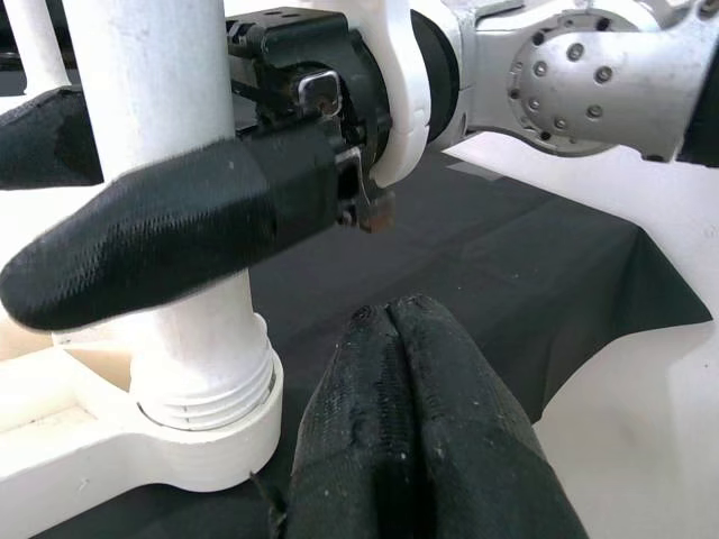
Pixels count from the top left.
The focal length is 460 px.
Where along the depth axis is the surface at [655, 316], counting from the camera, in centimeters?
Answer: 50.8 centimeters
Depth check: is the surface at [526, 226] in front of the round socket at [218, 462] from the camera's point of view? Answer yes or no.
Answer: no
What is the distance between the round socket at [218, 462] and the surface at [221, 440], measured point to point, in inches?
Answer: 0.5 inches
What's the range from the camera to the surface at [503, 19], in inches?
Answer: 6.4 inches
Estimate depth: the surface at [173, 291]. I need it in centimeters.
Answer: 8.4 centimeters
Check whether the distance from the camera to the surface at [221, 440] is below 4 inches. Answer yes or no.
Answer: no
